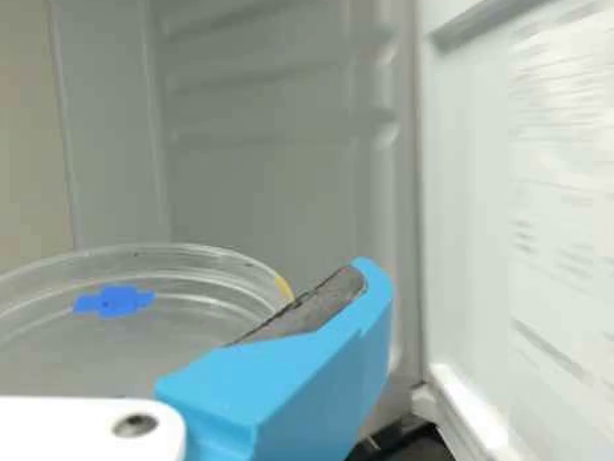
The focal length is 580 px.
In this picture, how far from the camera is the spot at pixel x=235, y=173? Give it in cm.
45.8 cm.
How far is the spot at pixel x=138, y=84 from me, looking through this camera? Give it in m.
0.515 m.
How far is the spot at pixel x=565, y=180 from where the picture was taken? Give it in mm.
172 mm.
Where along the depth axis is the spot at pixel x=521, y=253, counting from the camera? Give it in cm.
20.6 cm.
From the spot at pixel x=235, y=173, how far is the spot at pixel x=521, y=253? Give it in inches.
11.4 in.
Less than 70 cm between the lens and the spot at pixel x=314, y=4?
Yes.
